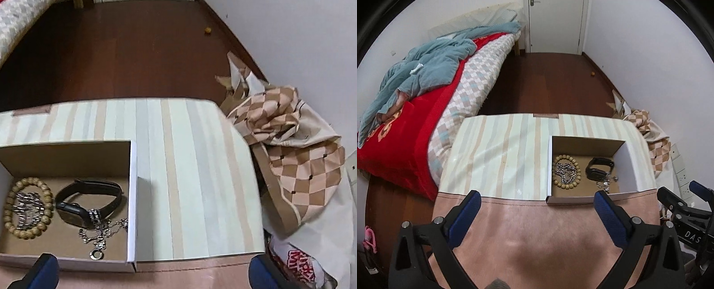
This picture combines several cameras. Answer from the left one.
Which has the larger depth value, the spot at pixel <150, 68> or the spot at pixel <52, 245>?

Of the two, the spot at pixel <150, 68> and the spot at pixel <52, 245>, the farther is the spot at pixel <150, 68>.

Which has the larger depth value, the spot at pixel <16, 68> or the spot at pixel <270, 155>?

Of the two, the spot at pixel <16, 68> and the spot at pixel <270, 155>, the farther is the spot at pixel <16, 68>.

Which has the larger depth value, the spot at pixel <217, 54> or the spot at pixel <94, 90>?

Of the two, the spot at pixel <217, 54> and the spot at pixel <94, 90>, the farther is the spot at pixel <217, 54>.

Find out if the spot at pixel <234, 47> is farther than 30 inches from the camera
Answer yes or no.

yes

